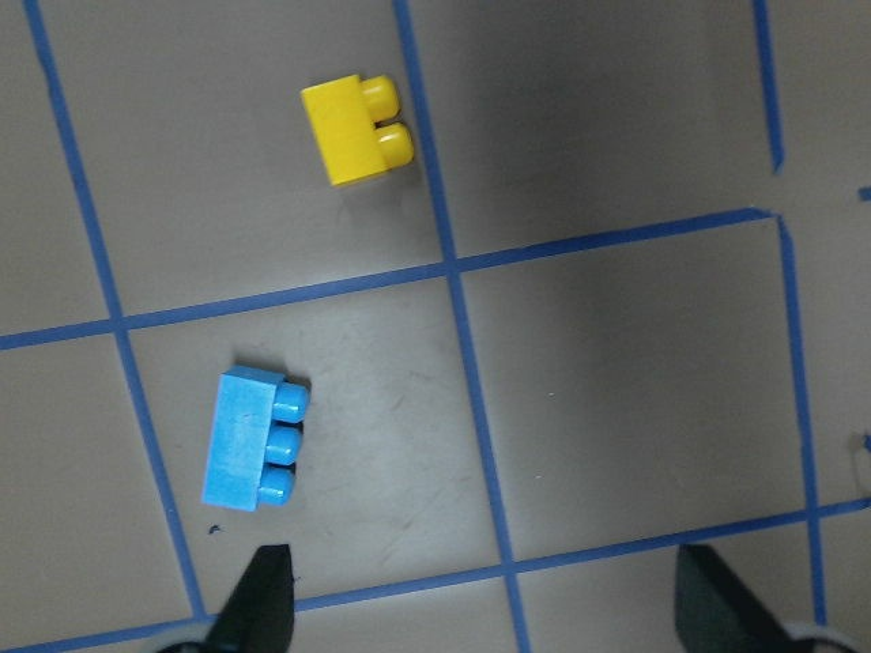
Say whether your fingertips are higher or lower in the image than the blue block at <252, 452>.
lower

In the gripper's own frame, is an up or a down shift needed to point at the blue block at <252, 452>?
down

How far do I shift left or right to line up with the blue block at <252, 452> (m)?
left: 0.143 m

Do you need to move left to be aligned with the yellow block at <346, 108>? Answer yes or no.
yes

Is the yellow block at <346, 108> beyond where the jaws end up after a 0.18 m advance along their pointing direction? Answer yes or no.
yes

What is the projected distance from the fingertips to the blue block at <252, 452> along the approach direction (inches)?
10.8 in

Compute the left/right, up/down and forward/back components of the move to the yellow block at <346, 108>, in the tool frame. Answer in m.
left: 0.072 m / up: 0.172 m / forward: 0.259 m

